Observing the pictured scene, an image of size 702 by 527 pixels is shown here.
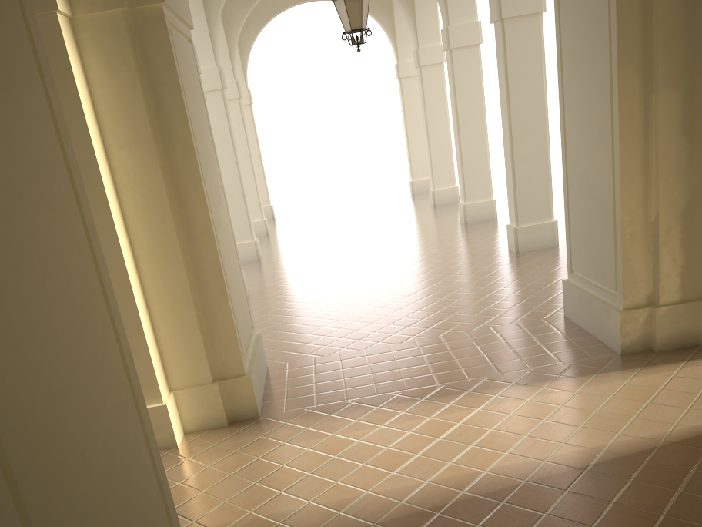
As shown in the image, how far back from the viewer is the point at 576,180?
7.15 meters

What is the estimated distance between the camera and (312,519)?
14.3 feet

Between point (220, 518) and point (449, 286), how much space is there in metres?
6.15

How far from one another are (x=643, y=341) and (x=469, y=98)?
9.44 meters

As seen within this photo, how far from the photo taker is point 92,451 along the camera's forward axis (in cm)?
230

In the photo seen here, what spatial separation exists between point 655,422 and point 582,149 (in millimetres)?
2999

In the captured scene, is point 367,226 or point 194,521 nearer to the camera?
point 194,521

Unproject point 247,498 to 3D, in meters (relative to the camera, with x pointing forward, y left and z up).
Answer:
(4.78, 0.77, -1.73)

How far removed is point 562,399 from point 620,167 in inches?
82.9

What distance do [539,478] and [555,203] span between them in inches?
494

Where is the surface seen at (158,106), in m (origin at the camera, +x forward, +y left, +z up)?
(5.79, 1.59, 1.27)

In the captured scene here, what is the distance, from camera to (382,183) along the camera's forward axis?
94.2 ft

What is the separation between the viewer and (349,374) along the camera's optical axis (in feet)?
23.2

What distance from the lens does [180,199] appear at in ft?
19.5

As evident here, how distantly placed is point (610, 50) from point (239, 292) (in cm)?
401

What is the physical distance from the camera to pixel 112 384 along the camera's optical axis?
2652mm

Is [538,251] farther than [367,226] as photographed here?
No

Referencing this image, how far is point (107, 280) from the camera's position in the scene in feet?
9.42

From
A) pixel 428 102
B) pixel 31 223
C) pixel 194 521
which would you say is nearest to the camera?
pixel 31 223

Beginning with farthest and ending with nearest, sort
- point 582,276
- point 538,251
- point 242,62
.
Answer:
1. point 242,62
2. point 538,251
3. point 582,276

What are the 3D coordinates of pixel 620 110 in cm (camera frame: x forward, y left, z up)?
(605, -229, 128)

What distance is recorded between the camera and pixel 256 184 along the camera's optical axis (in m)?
18.7

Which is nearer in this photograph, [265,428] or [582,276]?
[265,428]
